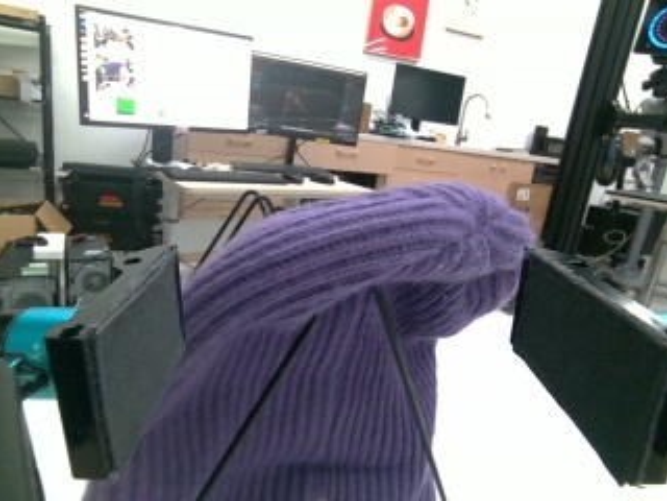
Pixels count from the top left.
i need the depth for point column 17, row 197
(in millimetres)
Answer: Approximately 2610 mm.
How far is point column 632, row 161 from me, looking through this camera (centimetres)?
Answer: I'd say 347.0 cm.
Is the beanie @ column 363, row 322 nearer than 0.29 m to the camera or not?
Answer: yes
